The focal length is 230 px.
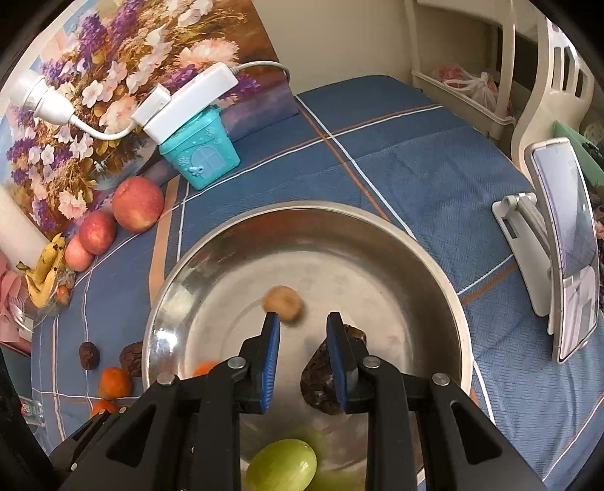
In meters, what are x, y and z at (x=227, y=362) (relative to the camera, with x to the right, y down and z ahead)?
(-0.027, 0.038, 0.076)

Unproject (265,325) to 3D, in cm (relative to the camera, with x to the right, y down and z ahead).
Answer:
(-1.7, 3.1, 10.4)

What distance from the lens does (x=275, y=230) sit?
0.180 m

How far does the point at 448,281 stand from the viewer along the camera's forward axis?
0.372ft

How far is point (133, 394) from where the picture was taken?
0.165 m

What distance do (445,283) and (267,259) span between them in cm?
13.3

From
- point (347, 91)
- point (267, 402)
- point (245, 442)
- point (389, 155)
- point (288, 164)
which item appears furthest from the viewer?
point (347, 91)

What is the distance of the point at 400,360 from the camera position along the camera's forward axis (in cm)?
12.9

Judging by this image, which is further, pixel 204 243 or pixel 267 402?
pixel 204 243

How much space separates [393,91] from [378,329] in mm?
353

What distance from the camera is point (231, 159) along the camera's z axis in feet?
0.846

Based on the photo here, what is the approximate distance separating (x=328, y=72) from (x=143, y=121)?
12.33 inches

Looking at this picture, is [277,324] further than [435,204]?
No

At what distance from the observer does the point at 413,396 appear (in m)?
0.063

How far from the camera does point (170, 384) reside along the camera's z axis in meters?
0.061

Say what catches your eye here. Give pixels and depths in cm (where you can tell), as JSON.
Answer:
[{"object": "small tan fruit", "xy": [283, 298], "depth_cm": 16.1}, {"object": "dark date", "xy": [321, 382], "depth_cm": 11.1}, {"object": "green fruit", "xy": [283, 467]}, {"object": "stand", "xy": [566, 242]}, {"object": "steel bowl", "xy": [434, 264], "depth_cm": 12.0}]

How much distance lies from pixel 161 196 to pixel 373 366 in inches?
12.44

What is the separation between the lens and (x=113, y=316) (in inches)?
8.54
